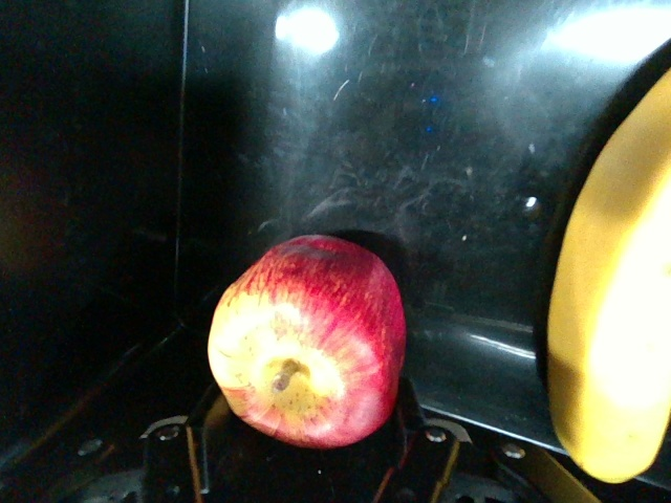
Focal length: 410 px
If the arm picks up the apple and sets it down on the banana, is its sideways motion in the image leftward?
No.
To drag the banana away from the apple, should I pull it leftward in the picture?
No.
